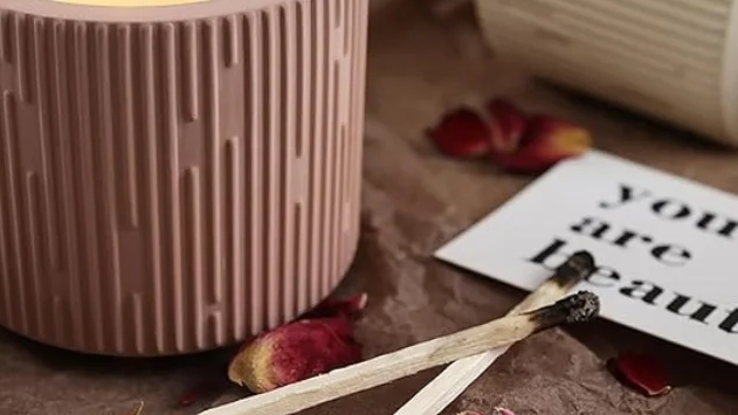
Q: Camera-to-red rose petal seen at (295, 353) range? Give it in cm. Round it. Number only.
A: 37
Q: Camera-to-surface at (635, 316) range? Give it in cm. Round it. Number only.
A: 38
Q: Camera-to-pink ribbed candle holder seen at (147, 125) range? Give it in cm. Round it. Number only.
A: 35
